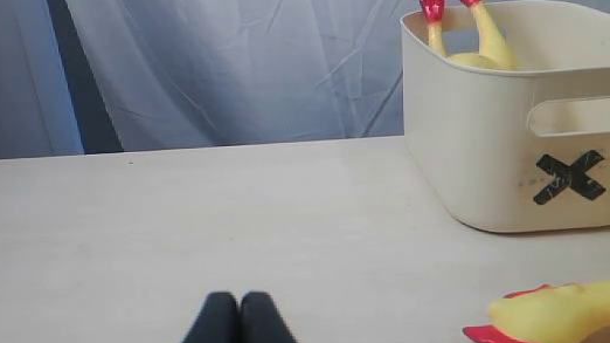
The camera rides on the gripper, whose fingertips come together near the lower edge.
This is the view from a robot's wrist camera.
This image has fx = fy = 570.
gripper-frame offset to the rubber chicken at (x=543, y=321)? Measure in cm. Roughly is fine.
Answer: right 19 cm / down 14 cm / forward 21 cm
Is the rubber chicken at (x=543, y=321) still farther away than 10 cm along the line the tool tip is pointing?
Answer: yes
